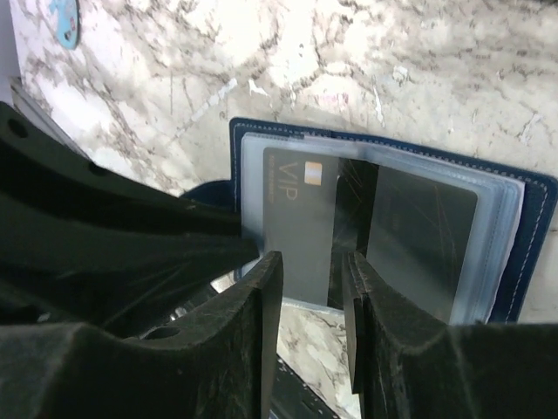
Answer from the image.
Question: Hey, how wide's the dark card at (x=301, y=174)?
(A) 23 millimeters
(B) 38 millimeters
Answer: B

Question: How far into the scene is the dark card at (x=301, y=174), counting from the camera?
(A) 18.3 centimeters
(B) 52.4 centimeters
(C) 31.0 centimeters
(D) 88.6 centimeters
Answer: A

